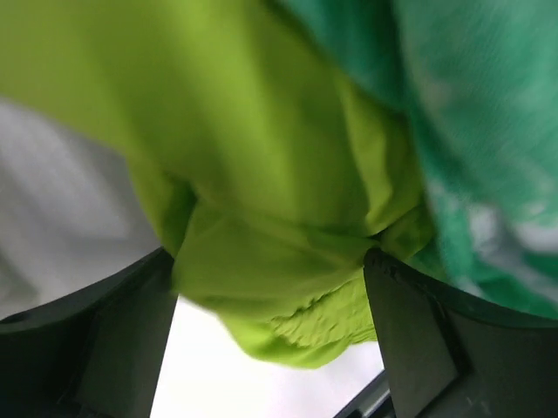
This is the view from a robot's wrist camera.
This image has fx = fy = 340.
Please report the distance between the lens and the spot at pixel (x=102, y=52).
9.0cm
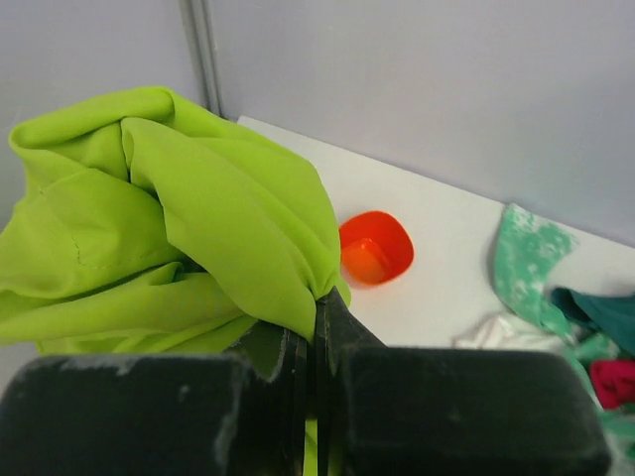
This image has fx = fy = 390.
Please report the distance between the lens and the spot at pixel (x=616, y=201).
63.2cm
